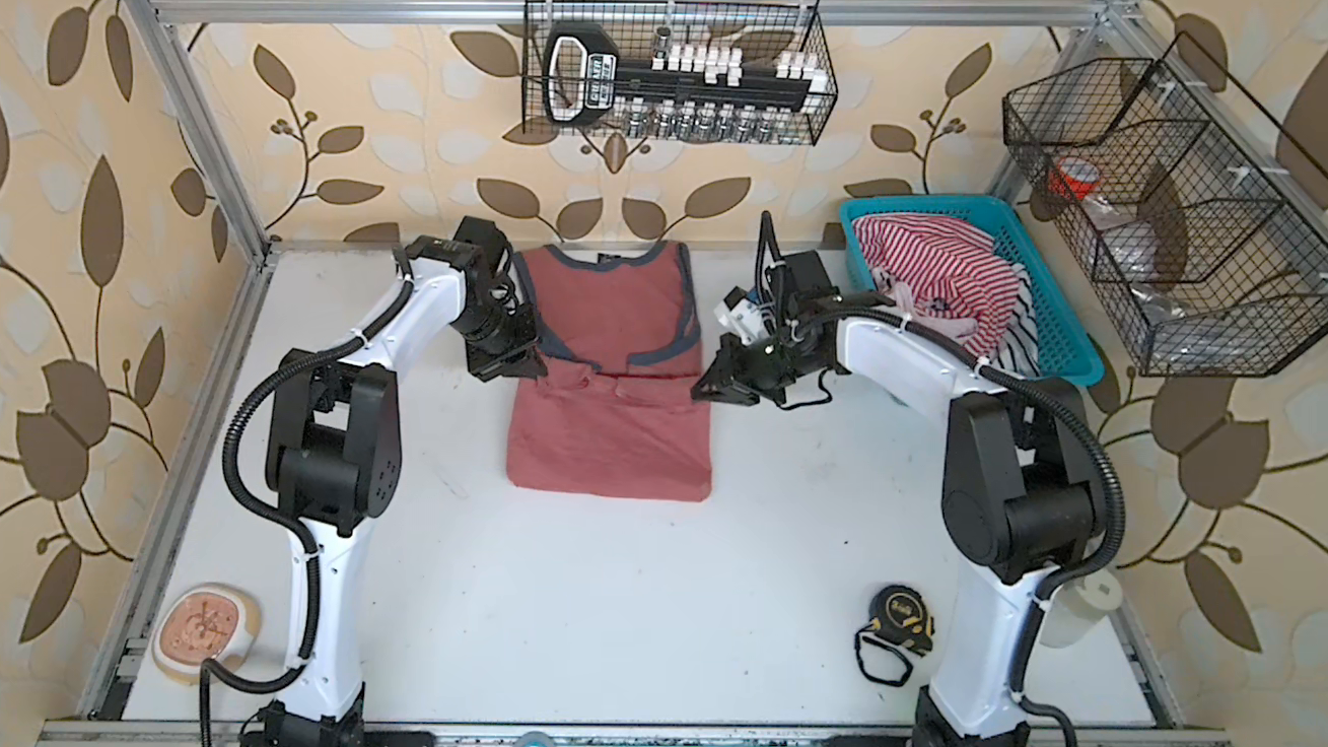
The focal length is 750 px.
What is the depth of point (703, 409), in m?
0.948
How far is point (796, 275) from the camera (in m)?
0.813
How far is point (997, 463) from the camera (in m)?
0.532
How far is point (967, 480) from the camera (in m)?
0.547
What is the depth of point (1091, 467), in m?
0.483
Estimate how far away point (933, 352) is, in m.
0.624
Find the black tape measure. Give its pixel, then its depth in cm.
(899, 614), 83.1 cm
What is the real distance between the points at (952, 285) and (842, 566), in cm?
43.4
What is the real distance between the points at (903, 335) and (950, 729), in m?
0.346
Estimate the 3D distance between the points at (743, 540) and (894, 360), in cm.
37.0
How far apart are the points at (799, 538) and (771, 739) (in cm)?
23.1
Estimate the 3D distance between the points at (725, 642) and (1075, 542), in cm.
40.8
